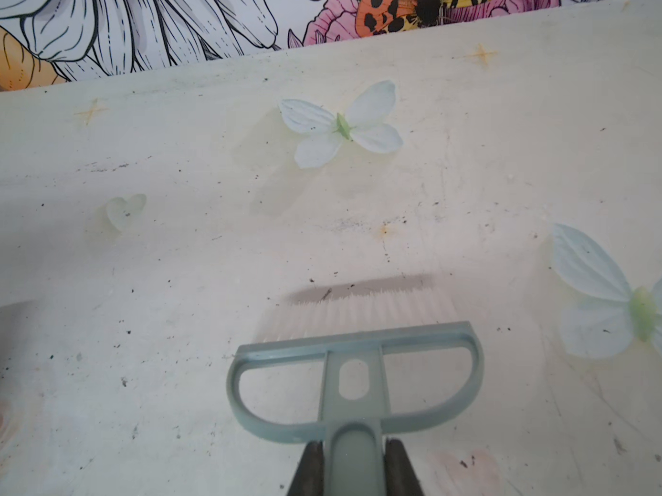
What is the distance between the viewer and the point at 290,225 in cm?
24.0

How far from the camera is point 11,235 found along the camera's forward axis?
0.28 m

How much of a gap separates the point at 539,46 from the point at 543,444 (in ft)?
1.01

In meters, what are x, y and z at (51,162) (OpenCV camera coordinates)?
(-0.249, -0.070, 0.315)

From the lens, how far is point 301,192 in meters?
0.25

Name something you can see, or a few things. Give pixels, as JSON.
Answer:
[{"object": "brush", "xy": [354, 365]}]

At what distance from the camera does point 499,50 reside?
0.30 meters

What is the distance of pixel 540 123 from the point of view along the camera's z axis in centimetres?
25.0

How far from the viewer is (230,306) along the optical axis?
216 millimetres

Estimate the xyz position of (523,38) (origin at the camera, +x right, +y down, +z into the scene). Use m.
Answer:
(0.179, -0.179, 0.300)

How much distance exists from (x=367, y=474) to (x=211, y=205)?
0.23 m

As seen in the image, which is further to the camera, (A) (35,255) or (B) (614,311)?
(A) (35,255)

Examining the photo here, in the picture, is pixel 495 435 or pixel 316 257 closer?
pixel 495 435

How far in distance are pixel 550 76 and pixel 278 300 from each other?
285mm

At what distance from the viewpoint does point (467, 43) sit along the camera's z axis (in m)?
0.31

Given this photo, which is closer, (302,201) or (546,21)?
(302,201)

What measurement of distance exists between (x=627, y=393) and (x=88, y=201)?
394mm

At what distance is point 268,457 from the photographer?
6.63 inches
